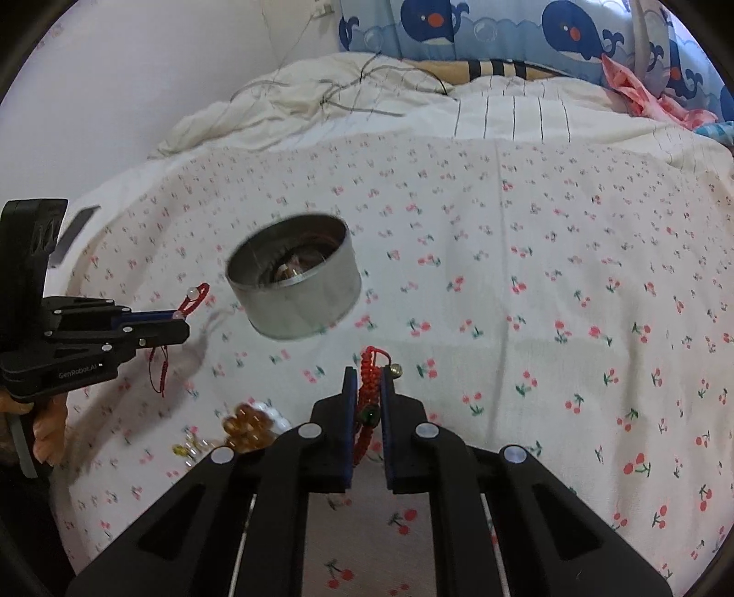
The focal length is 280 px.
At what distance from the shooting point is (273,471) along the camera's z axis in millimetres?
60

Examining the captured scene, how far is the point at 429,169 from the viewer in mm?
321

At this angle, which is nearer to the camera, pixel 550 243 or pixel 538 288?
pixel 538 288

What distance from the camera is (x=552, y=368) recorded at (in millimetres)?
131

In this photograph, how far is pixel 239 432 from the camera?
0.453ft

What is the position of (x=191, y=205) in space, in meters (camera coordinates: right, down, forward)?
(-0.323, -0.187, 0.415)

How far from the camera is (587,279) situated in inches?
6.26

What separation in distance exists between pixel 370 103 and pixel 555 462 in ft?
2.589

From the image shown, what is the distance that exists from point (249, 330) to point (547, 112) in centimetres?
60.6

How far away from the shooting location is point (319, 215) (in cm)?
22.5

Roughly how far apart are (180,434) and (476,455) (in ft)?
0.642

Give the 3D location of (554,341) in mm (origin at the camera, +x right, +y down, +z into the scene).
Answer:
(109, 19, 139)

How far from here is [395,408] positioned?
0.091 meters

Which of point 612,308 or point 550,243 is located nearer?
point 612,308

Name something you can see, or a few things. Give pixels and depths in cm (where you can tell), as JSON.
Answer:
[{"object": "dark green bead", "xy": [370, 415]}, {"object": "cherry-print sheet", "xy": [528, 299], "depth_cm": 16.3}, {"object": "crumpled cream duvet", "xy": [321, 101], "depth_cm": 61.8}, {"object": "tin", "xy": [294, 290], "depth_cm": 16.8}, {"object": "dark phone-like slab", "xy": [74, 230]}]

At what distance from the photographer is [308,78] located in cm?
61.3

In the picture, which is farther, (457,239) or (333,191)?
(333,191)

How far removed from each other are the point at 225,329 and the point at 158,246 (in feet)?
0.949
